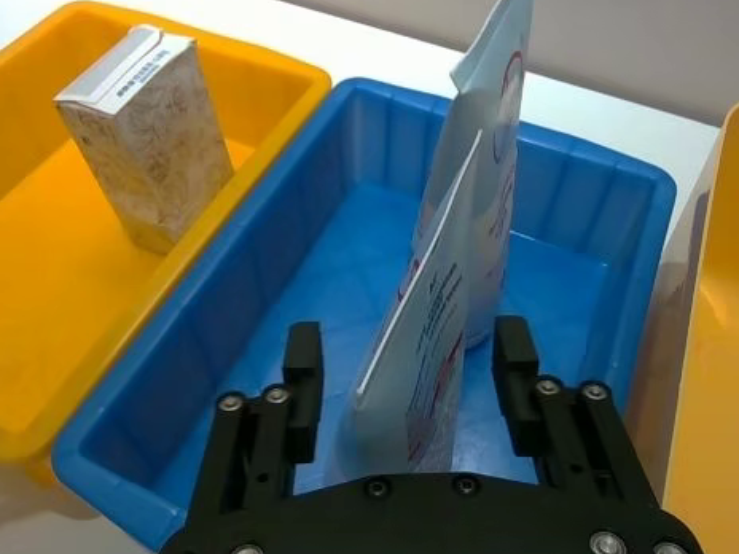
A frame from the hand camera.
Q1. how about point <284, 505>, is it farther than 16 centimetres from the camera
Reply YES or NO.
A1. NO

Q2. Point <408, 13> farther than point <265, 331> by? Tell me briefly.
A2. Point <408, 13> is farther by 13.7 centimetres.

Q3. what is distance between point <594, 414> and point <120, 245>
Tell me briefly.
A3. I'd say 28.7 centimetres.

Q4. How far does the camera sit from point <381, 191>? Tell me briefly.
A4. Close to 37.7 centimetres.

